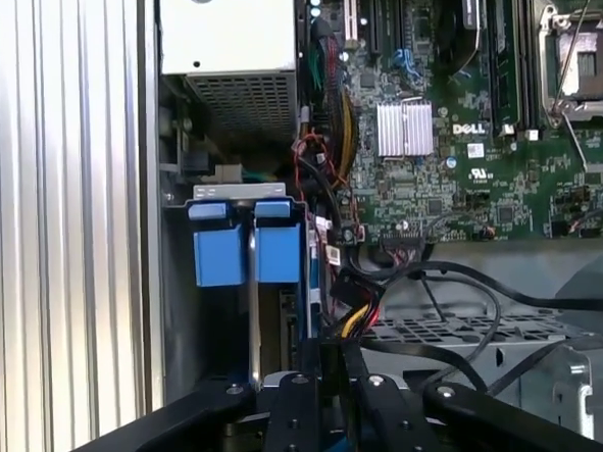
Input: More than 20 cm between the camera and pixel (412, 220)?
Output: yes
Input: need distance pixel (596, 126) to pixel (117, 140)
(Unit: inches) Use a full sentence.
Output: Going straight from pixel (596, 126) to pixel (117, 140) covers 16.0 in.
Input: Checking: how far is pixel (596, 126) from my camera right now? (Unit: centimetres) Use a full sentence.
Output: Pixel (596, 126) is at a depth of 33.9 cm.
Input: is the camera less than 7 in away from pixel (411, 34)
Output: no
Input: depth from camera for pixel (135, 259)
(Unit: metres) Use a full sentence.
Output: The depth of pixel (135, 259) is 0.342 m.
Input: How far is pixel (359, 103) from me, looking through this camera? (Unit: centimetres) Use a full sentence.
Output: Pixel (359, 103) lies at roughly 33.5 cm from the camera.
